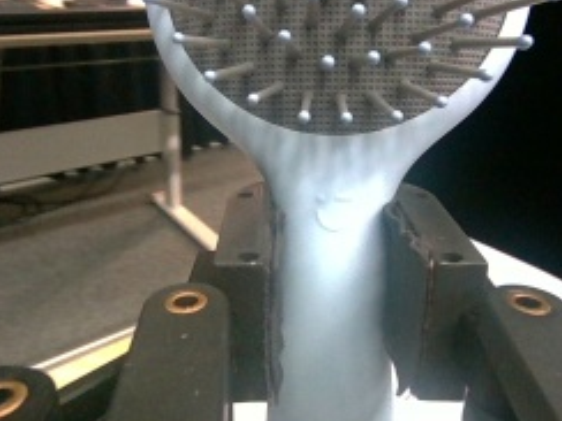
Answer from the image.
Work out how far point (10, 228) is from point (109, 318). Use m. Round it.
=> 0.6m
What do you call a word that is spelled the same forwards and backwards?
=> A word spelled the same forwards and backwards is called a palindrome.
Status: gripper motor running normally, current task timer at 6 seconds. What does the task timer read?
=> The task timer reads 6 seconds.
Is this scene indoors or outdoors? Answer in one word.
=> Indoors
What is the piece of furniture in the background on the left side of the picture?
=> A table or desk
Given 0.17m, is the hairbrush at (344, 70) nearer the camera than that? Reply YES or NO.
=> YES
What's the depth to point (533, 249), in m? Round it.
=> 0.7m
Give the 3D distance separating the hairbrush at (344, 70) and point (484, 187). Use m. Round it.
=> 0.7m
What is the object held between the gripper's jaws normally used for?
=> It is normally used for brushing and untangling hair.
